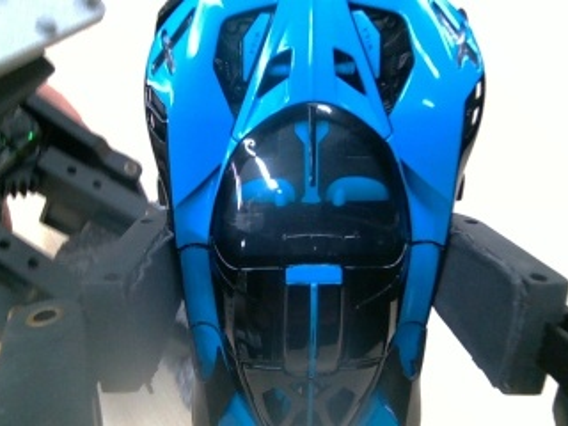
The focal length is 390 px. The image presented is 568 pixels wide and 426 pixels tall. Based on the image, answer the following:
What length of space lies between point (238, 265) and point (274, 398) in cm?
3.2

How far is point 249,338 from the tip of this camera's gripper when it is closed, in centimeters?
4.1

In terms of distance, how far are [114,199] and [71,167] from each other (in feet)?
0.062

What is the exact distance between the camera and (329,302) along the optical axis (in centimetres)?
7.6

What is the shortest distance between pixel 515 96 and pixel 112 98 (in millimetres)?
282

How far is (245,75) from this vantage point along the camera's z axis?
6.6 cm

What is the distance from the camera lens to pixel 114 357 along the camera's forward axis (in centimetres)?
6.4

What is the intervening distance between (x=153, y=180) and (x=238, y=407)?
19.6cm

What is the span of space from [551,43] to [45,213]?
308 mm

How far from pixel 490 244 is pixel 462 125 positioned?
0.081 ft

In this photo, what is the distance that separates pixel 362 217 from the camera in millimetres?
73

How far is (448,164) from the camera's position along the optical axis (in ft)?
0.236

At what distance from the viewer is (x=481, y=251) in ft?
0.246

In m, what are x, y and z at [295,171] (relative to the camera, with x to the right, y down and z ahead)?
(0.002, -0.008, 0.070)

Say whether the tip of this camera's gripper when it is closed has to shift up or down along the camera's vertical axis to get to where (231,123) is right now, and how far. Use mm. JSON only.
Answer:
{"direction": "up", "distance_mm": 22}

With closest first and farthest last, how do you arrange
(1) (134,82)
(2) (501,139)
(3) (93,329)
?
(3) (93,329) → (2) (501,139) → (1) (134,82)

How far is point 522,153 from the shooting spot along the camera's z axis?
22.0 centimetres

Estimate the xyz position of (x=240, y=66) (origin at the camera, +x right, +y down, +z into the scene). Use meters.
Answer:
(-0.008, -0.025, 0.066)

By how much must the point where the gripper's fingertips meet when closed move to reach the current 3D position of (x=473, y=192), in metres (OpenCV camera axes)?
(0.099, -0.018, 0.102)

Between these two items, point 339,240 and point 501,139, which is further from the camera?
point 501,139

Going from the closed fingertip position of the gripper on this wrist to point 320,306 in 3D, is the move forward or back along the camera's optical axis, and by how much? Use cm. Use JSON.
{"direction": "back", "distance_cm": 3.7}

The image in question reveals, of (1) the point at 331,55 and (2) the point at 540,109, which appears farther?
(2) the point at 540,109

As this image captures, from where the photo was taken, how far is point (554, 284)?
0.214 feet

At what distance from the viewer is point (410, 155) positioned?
7.1 centimetres

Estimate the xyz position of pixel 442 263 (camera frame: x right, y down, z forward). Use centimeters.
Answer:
(3.3, 1.1, 8.2)

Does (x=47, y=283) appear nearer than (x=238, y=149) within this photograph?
No

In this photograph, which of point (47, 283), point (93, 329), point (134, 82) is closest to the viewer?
point (93, 329)
